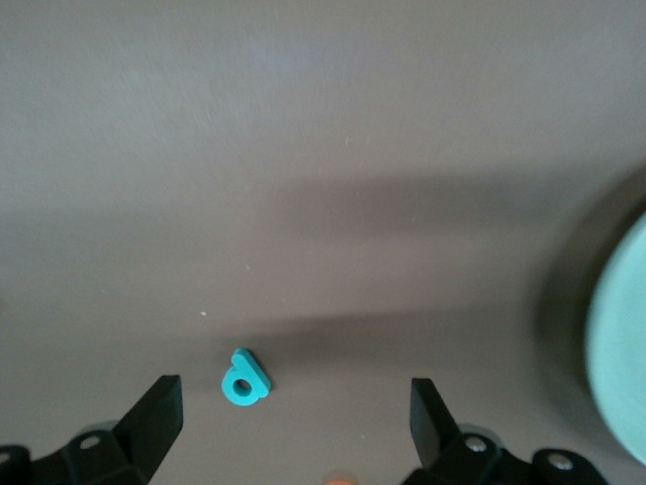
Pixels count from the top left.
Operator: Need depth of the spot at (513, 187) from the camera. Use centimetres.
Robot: The depth is 20.0cm.
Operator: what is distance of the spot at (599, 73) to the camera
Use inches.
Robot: Around 7.3in.
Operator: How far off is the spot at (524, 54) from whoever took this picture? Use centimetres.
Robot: Looks like 18.5cm.
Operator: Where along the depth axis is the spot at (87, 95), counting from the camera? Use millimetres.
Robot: That's 197mm.
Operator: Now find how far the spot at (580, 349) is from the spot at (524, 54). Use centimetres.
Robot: I get 16.2cm.
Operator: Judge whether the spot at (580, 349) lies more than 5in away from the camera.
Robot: Yes
